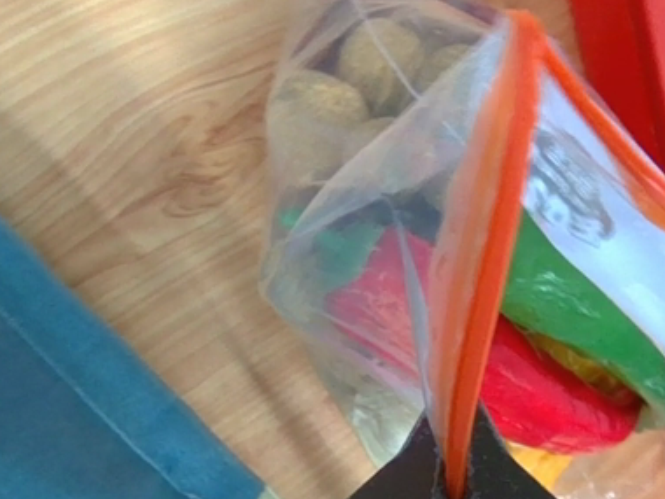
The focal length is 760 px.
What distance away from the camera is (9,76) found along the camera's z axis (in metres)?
0.288

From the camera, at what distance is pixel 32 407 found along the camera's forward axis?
0.667 feet

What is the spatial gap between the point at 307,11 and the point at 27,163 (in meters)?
0.115

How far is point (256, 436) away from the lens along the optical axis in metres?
0.313

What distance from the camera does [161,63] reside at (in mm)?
299

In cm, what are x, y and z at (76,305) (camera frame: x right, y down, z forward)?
(-7.4, 1.7, 23.6)

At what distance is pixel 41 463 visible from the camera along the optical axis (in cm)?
19.1

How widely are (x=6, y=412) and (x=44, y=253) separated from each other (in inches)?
4.30

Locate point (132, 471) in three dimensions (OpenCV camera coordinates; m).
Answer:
(-0.056, 0.064, 0.224)

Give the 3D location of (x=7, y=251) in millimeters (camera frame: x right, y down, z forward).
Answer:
(-90, 1, 231)

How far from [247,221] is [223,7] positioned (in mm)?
80

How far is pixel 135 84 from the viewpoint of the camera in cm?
29.7

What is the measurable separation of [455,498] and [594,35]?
0.272 m

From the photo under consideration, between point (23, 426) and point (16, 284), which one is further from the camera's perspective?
point (16, 284)

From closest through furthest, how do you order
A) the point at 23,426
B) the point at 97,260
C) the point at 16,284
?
the point at 23,426 → the point at 16,284 → the point at 97,260

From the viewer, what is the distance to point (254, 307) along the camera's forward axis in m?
0.310

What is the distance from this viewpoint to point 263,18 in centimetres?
30.6

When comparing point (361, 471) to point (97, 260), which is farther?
point (361, 471)

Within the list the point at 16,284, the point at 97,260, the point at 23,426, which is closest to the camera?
the point at 23,426

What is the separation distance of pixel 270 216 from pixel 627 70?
155 millimetres

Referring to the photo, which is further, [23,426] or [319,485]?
[319,485]

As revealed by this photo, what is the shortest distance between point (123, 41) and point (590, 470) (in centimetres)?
27.5

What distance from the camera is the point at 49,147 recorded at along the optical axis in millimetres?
291
